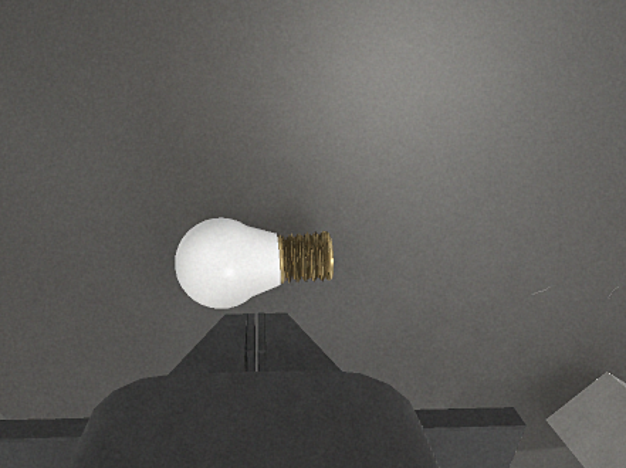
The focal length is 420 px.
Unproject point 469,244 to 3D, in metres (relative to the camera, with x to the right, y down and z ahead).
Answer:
(0.057, 0.005, 0.162)

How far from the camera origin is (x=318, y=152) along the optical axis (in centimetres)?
14.0

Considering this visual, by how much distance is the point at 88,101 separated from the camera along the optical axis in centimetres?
12.2

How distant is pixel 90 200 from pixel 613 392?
0.230 m

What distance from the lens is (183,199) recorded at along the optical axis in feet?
0.455

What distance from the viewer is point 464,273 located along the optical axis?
16.7cm

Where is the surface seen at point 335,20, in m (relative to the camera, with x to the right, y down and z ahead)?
(0.006, -0.060, 0.126)

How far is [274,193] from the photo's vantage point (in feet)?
0.468

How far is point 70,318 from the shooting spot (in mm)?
149

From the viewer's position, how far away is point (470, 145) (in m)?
0.147

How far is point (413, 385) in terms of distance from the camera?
0.615 feet

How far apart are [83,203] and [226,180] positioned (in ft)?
0.160

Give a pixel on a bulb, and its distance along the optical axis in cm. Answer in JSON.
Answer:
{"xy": [246, 261], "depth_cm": 12.3}
